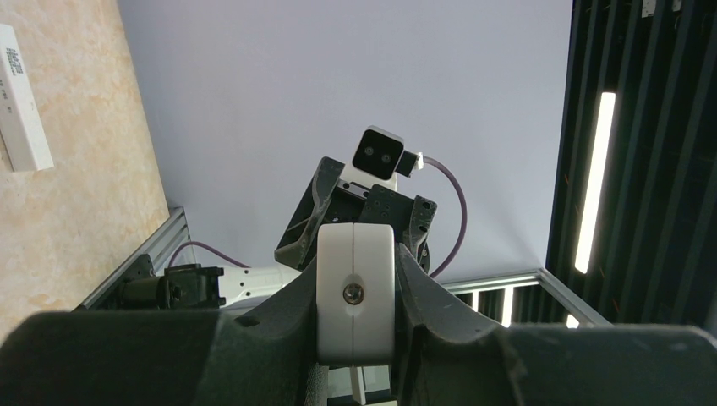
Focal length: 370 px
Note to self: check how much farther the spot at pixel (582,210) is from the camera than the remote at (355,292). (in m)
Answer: 2.41
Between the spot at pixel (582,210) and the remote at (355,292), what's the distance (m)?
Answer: 2.85
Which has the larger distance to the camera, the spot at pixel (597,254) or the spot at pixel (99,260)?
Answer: spot at pixel (597,254)
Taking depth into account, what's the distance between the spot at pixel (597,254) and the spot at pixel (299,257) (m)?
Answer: 2.68
